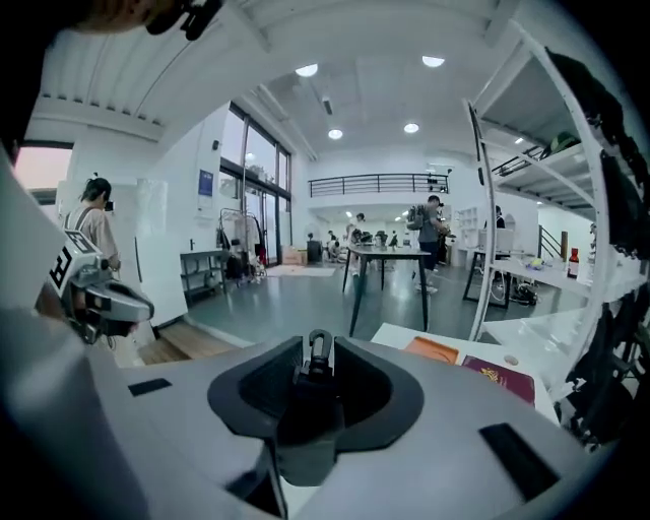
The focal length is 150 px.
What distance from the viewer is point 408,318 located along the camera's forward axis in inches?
59.34

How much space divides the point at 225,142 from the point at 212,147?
0.855 metres

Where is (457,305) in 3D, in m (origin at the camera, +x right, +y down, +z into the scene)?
(1.806, 0.596, 1.636)

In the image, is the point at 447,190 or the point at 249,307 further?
the point at 447,190

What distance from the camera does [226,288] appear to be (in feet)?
8.188

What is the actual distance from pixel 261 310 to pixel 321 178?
5.698 meters

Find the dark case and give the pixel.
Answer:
[311, 406]

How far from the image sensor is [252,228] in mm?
2974

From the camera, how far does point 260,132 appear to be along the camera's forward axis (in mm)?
3642

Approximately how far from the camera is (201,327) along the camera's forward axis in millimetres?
1372

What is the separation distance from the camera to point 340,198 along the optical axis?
5.764 m

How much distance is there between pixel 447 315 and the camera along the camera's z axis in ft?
4.752

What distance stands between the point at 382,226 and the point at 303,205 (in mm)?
3386

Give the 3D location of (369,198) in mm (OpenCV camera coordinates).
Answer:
(1788, -2430, 5603)

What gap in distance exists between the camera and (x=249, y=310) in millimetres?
1787

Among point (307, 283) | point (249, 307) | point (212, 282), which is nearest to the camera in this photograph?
point (249, 307)

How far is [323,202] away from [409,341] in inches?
236.13

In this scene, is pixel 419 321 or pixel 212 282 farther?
pixel 212 282
